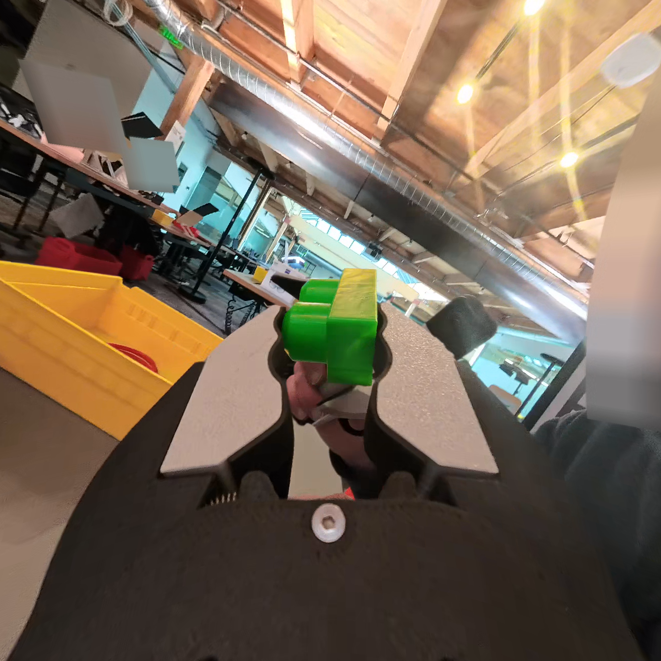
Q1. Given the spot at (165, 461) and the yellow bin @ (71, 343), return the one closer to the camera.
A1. the spot at (165, 461)

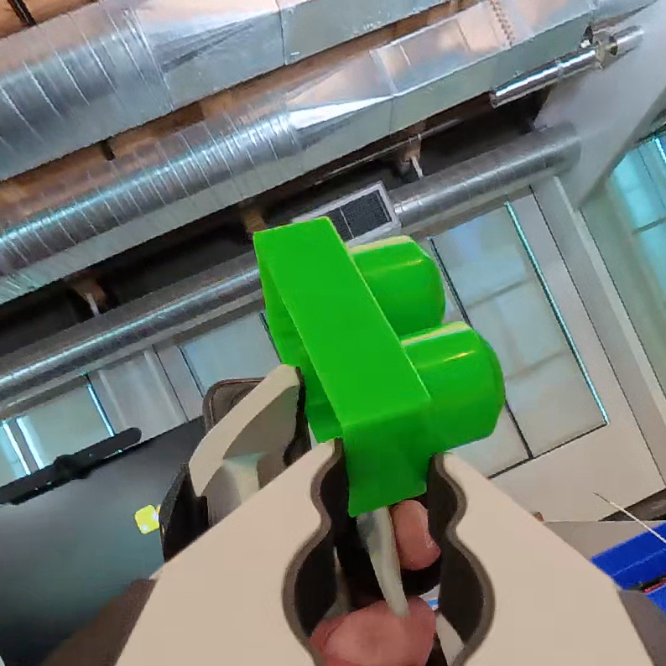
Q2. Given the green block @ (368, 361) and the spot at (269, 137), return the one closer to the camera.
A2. the green block @ (368, 361)

